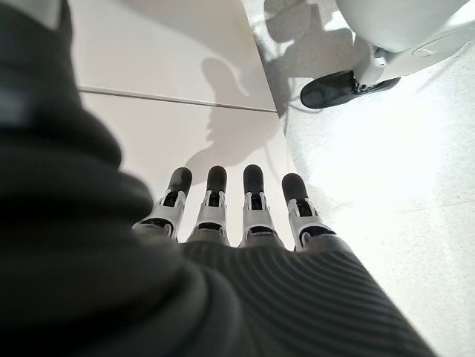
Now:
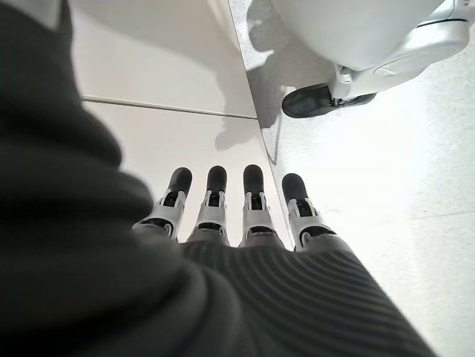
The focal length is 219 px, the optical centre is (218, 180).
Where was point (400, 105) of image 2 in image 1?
[426, 87]
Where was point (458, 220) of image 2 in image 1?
out of view
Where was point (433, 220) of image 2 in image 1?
[467, 206]
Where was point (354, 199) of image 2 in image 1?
[381, 189]
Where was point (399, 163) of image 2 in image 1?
[428, 148]
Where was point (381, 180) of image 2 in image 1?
[410, 167]
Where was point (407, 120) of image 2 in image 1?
[434, 102]
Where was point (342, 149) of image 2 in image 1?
[366, 138]
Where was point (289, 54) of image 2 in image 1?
[305, 44]
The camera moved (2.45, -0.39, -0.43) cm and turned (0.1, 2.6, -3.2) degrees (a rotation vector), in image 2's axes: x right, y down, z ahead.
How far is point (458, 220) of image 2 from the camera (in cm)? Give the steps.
In image 1: out of view, so can't triangulate
Estimated depth ≈ 40.8 cm
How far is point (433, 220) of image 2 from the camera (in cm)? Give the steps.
In image 1: (467, 206)
Lens distortion: too large to triangulate
Estimated depth ≈ 42.7 cm
